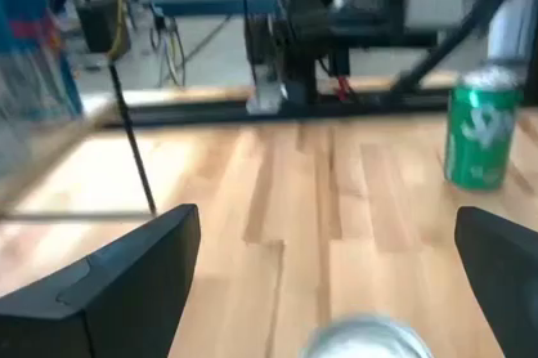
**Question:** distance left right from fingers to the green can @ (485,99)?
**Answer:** Right by 0.176 metres.

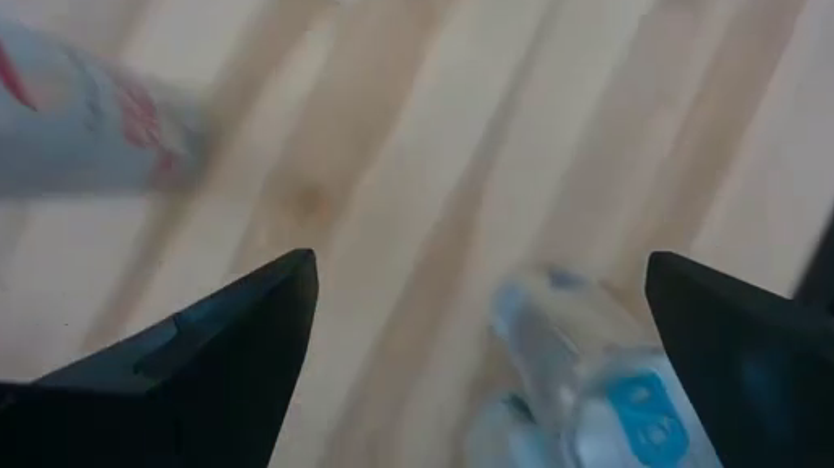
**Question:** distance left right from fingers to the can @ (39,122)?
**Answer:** Left by 0.121 metres.

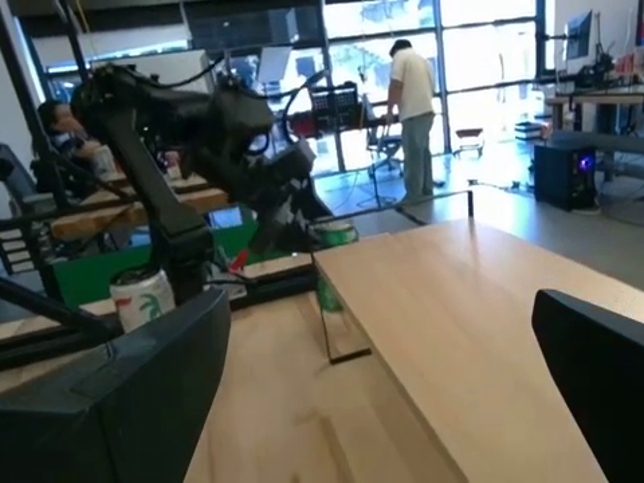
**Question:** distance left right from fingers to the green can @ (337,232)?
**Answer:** Left by 0.031 metres.

